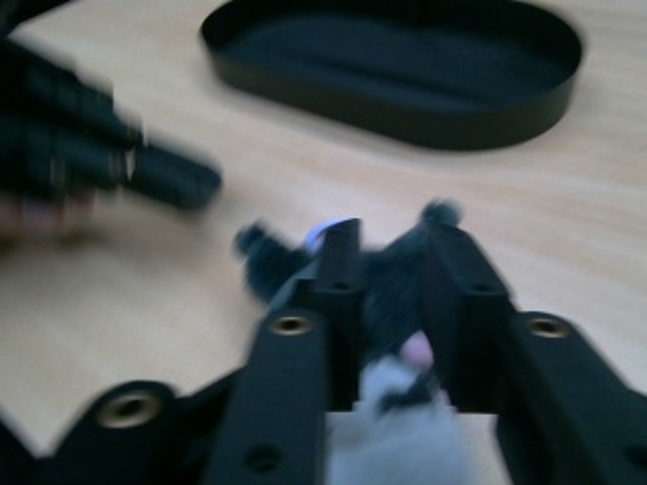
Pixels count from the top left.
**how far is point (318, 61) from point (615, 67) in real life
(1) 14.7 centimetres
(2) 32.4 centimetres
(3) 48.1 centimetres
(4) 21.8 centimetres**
4

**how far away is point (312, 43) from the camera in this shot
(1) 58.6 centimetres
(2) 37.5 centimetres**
2

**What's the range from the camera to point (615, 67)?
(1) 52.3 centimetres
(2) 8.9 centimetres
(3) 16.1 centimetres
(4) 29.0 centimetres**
4

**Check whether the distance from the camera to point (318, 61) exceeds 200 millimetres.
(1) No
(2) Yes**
2

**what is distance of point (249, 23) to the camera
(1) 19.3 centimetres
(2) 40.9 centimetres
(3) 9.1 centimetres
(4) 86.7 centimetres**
2

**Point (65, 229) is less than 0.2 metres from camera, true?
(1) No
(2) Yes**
1

